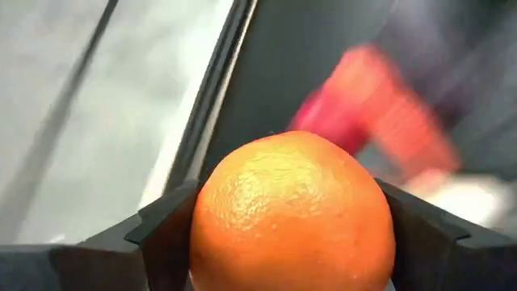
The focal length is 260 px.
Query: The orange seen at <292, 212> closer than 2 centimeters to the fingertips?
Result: No
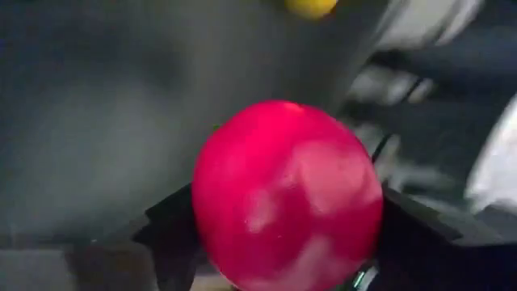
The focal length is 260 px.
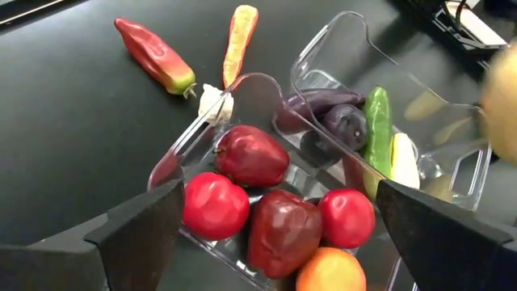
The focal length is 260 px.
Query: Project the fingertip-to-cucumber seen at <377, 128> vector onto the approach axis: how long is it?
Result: 25.3 centimeters
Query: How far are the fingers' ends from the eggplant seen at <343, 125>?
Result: 24.4 centimeters
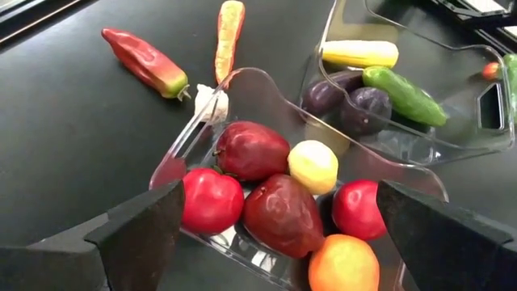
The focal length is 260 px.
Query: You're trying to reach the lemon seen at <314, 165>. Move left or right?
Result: Right
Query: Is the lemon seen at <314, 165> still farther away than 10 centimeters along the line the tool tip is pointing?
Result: Yes
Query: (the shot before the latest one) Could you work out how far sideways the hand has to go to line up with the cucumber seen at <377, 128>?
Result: 15.2 centimeters to the right
